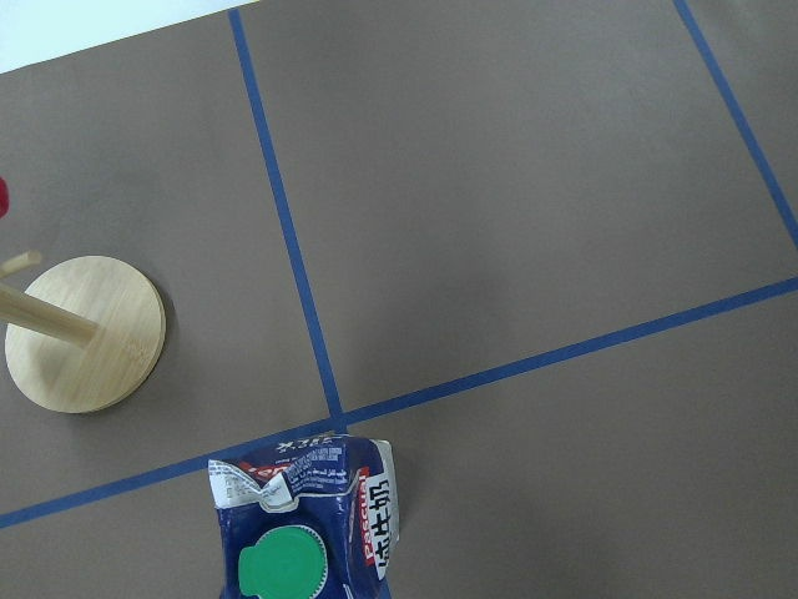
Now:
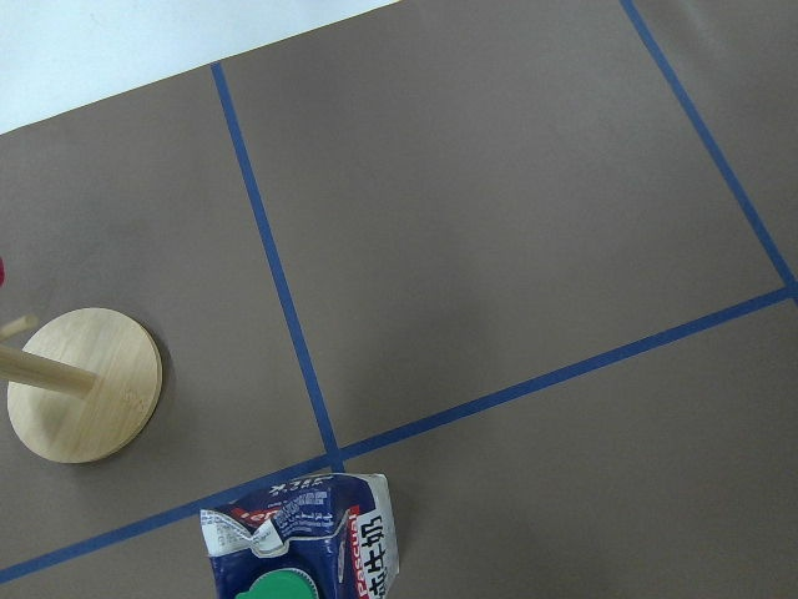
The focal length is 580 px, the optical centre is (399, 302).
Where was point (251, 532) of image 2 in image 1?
[260, 485]
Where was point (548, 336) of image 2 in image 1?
[563, 310]
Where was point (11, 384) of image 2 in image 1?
[11, 327]
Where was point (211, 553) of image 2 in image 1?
[218, 505]
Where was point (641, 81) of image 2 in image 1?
[674, 54]
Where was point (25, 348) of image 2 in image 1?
[26, 292]
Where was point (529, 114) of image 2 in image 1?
[556, 81]
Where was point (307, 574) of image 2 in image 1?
[315, 532]
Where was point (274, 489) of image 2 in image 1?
[282, 446]
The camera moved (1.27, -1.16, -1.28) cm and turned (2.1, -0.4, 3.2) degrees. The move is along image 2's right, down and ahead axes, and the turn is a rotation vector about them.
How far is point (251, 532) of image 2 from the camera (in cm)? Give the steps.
Same point in image 1: (260, 485)
Lens distortion: small
With the camera's turn undone = (260, 485) rotated by (-2.1, 0.4, -3.2) degrees = (274, 516)
Disparity in x = 274 − 251 = 23 px
Pixels from centre = 274 − 399 = -125 px
Depth = (focal length × move right − pixels from centre × move ahead) / disparity = (580 × 1.27 − (-125) × (-1.28)) / 23 = (736.6 − 160) / 23 = 576.6 / 23 = 25.1 cm
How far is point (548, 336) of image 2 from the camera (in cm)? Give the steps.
Same point in image 1: (563, 310)
Lens distortion: small
With the camera's turn undone = (563, 310) rotated by (-2.1, 0.4, -3.2) degrees = (568, 322)
Disparity in x = 568 − 548 = 20 px
Pixels from centre = 568 − 399 = 169 px
Depth = (focal length × move right − pixels from centre × move ahead) / disparity = (580 × 1.27 − 169 × (-1.28)) / 20 = (736.6 − (-216.32)) / 20 = 952.92 / 20 = 47.6 cm
